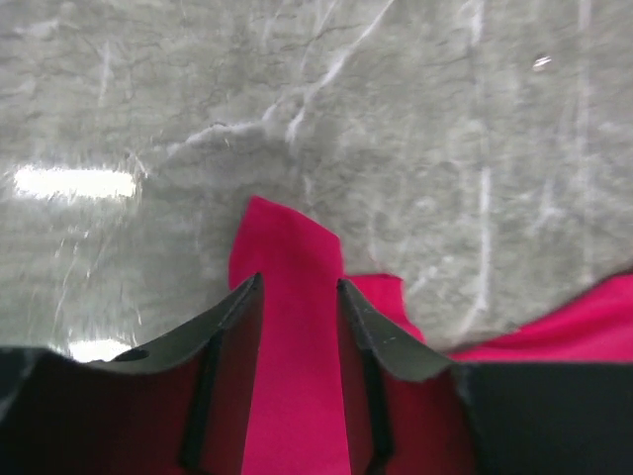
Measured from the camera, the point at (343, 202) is 23 centimeters away.
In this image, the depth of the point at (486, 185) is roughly 27 centimeters.
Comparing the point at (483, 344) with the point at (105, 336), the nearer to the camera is the point at (105, 336).
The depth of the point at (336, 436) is 24 centimeters.
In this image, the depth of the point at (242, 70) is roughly 20 centimeters.
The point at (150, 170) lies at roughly 19 centimeters from the camera.
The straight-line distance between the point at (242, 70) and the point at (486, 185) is 18 centimeters.
